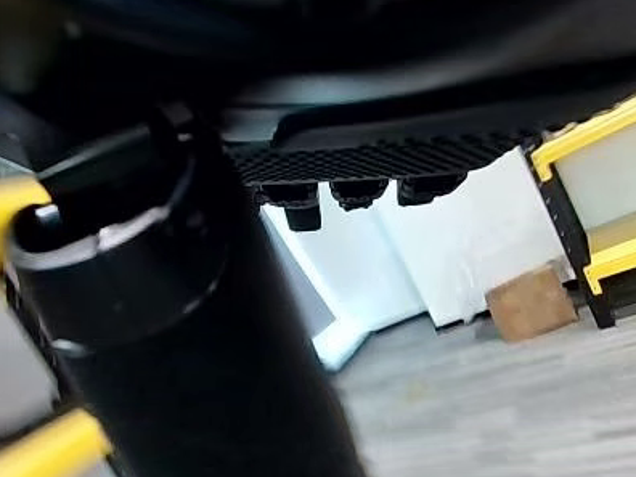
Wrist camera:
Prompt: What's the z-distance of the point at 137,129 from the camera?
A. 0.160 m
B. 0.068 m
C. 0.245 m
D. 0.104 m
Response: B

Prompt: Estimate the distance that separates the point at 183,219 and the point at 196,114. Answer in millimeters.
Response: 16 mm

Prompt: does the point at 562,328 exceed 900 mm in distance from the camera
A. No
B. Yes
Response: B

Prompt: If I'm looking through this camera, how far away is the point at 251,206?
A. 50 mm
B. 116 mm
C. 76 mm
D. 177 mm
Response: C

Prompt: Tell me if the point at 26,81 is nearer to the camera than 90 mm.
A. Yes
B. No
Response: A

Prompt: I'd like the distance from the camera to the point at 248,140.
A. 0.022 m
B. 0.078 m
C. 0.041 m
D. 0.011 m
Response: B

